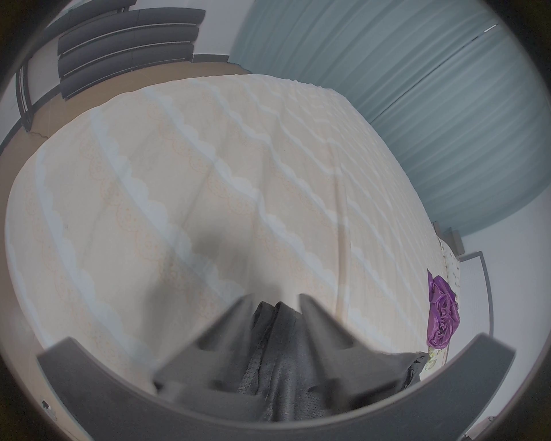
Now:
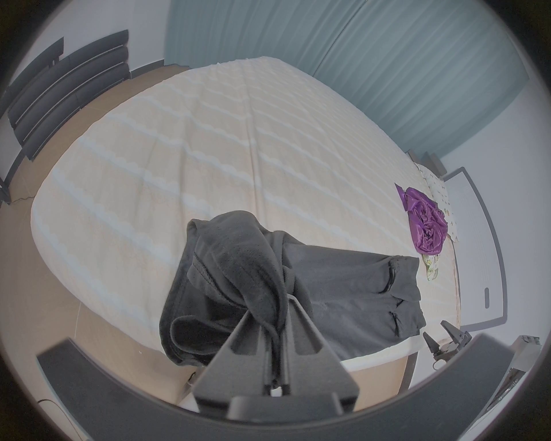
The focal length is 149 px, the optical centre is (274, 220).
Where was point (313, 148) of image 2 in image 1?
[385, 231]
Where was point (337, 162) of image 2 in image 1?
[398, 250]
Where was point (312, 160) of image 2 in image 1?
[384, 249]
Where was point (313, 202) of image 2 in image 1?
[379, 311]
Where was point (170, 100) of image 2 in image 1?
[242, 104]
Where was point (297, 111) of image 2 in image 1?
[370, 172]
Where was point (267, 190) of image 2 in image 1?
[348, 299]
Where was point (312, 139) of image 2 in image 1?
[383, 217]
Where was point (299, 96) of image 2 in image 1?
[369, 151]
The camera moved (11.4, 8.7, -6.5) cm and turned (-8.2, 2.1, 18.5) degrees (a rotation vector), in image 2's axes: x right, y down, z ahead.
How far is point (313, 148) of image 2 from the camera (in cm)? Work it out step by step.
Match in image 1: (385, 231)
Lens distortion: too large to triangulate
Depth by eye ≈ 33.4 cm
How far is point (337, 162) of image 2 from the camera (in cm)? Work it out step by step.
Match in image 1: (398, 250)
Lens distortion: too large to triangulate
Depth by eye ≈ 35.5 cm
